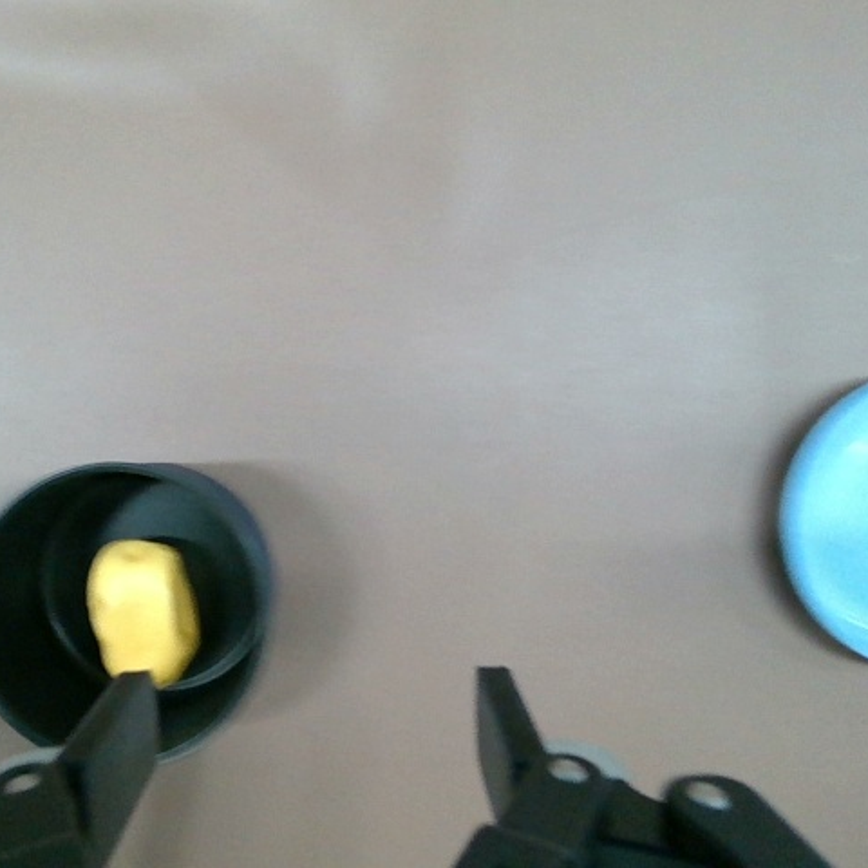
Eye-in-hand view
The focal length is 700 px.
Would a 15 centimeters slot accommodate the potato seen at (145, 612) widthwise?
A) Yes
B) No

A)

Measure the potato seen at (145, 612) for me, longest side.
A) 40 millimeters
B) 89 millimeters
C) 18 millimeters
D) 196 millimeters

B)

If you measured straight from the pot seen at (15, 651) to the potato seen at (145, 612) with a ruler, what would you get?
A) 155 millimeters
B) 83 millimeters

B)

